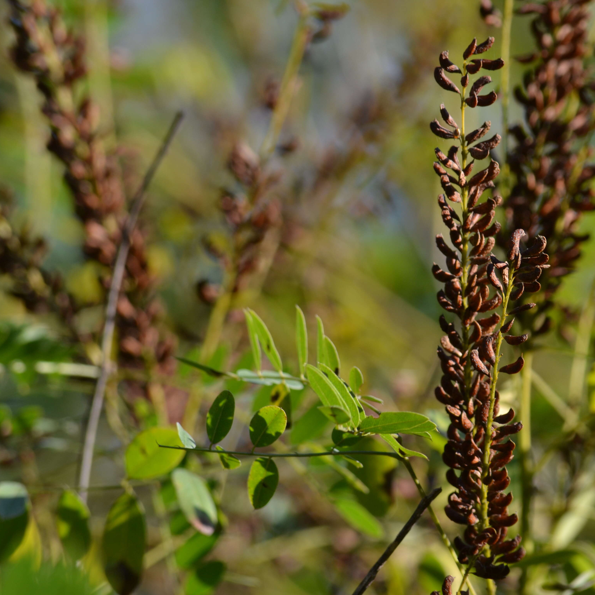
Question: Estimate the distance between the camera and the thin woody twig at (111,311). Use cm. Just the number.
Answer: 31.8

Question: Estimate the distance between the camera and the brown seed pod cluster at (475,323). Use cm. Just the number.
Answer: 22.2

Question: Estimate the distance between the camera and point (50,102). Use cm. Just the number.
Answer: 33.8

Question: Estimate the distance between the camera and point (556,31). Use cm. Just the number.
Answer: 29.0

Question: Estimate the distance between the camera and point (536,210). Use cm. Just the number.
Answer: 28.1

